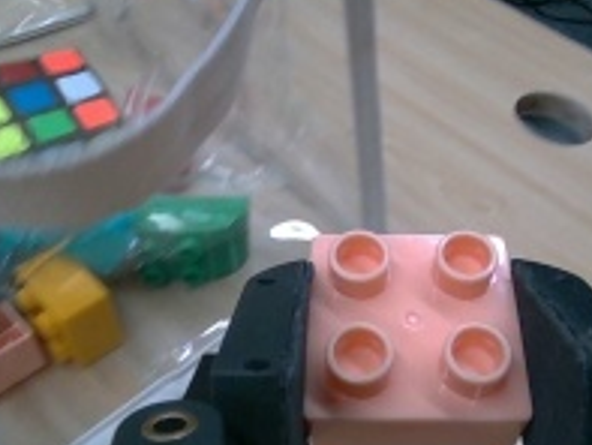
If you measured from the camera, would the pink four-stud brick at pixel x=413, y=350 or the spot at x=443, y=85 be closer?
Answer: I'd say the pink four-stud brick at pixel x=413, y=350.
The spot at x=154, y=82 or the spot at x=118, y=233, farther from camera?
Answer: The spot at x=154, y=82 is the more distant one.
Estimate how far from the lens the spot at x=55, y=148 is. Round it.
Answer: Looks like 25 centimeters.
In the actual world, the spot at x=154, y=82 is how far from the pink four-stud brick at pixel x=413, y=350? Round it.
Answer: Somewhere around 31 centimeters.
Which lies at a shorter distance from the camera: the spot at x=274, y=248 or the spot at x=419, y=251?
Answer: Pretty sure it's the spot at x=419, y=251.
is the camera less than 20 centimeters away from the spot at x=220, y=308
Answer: no
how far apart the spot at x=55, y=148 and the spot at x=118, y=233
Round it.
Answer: About 4 centimeters apart.
